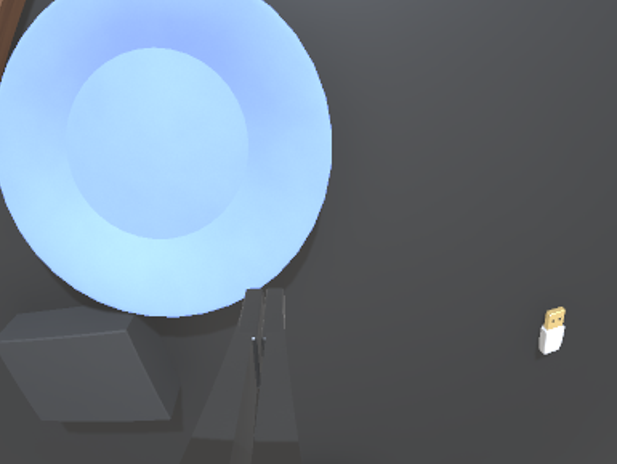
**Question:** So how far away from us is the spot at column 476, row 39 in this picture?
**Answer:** 161 millimetres.

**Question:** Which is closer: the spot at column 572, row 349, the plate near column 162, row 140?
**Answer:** The plate near column 162, row 140.

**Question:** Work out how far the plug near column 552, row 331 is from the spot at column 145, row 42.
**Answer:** 267 millimetres.

